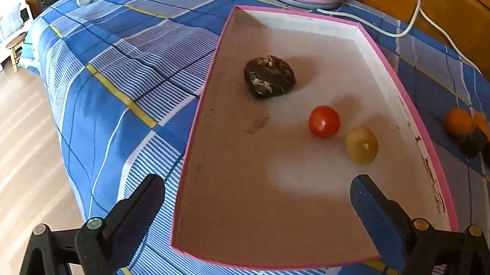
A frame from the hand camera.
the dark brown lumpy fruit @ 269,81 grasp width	5 cm
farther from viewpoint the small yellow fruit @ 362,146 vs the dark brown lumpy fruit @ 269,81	The dark brown lumpy fruit
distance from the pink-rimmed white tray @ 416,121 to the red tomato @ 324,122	10 cm
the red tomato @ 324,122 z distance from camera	17 cm
